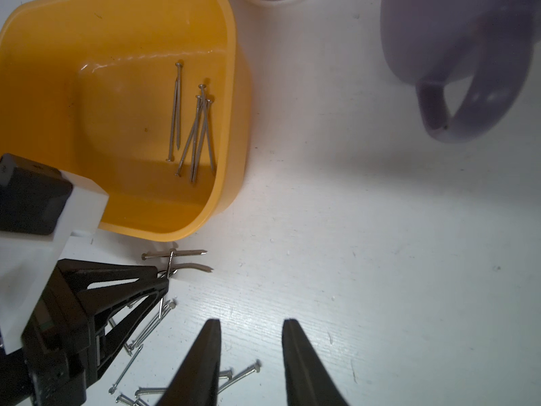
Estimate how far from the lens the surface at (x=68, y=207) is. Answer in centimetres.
10.8 centimetres

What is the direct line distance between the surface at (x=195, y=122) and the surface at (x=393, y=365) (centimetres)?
24.7 centimetres

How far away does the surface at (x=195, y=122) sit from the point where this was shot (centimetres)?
20.5 centimetres

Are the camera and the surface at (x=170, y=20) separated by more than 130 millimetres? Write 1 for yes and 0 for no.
1

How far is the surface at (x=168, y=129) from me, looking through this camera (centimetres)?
21.6 centimetres

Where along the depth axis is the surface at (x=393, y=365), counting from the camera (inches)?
7.2 inches

